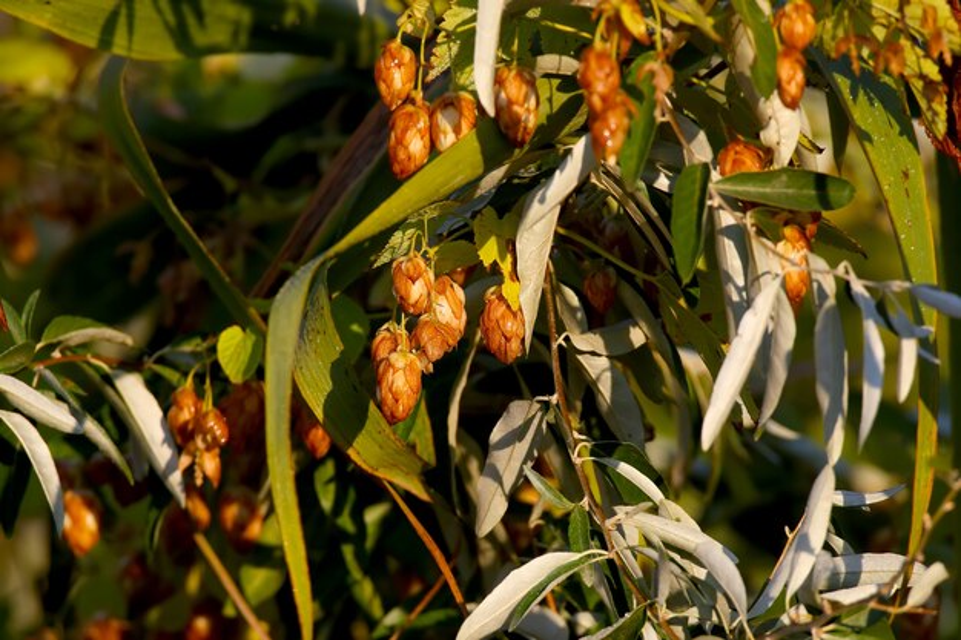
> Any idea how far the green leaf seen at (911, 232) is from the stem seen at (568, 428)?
~6.0 inches.
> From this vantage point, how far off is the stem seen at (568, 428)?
~31.2 inches.
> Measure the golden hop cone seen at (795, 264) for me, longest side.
~1.2 inches.
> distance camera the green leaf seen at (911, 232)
~30.7 inches.
